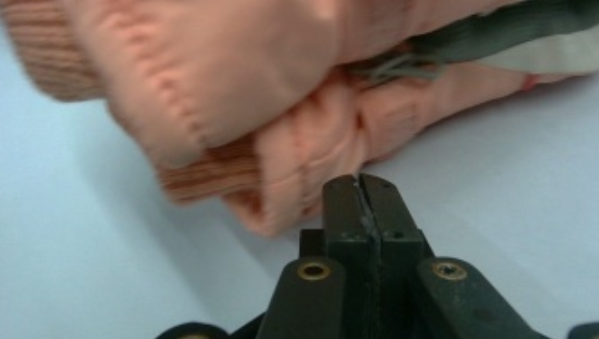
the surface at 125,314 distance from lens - 0.128m
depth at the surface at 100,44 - 0.088m
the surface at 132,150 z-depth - 0.167m
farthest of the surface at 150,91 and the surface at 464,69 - The surface at 464,69
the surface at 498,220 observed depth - 0.115m
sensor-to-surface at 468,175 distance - 0.125m
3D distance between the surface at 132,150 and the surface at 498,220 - 0.141m
